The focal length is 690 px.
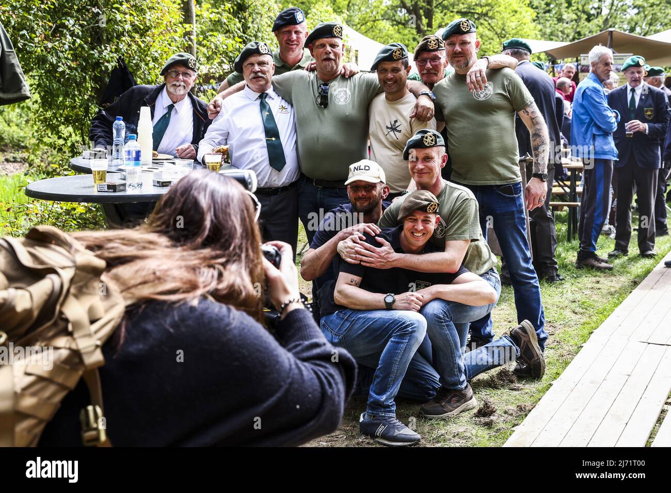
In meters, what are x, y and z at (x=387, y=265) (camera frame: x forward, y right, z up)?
(3.88, 0.29, -0.11)

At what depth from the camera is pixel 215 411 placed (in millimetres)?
1666

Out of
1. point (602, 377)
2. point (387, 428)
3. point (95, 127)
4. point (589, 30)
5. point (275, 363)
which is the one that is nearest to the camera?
point (275, 363)

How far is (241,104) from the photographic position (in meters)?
4.99

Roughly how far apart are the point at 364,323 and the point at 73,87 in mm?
4567

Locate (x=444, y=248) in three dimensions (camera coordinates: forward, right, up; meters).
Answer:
(4.05, 0.64, -0.01)

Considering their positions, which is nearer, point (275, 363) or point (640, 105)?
point (275, 363)

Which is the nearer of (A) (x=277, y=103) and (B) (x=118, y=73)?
(A) (x=277, y=103)

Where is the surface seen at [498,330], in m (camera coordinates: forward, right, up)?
(5.36, 1.28, -0.66)

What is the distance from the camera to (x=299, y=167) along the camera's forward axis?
4.99 m

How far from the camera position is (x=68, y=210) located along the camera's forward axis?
270 inches

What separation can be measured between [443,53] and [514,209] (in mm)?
1264

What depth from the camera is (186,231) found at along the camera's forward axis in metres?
1.84

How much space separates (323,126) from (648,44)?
1552 centimetres

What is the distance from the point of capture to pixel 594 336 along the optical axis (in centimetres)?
508

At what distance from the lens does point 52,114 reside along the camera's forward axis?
281 inches

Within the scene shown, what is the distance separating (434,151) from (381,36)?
22863 millimetres

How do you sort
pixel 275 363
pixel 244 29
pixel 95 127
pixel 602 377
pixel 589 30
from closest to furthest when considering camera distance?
pixel 275 363 → pixel 602 377 → pixel 95 127 → pixel 244 29 → pixel 589 30

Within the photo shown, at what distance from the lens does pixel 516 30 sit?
2534 cm

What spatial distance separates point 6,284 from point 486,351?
11.0 ft

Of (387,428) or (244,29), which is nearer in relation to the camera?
(387,428)

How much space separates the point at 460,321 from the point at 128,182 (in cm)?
215

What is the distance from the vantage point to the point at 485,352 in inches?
170
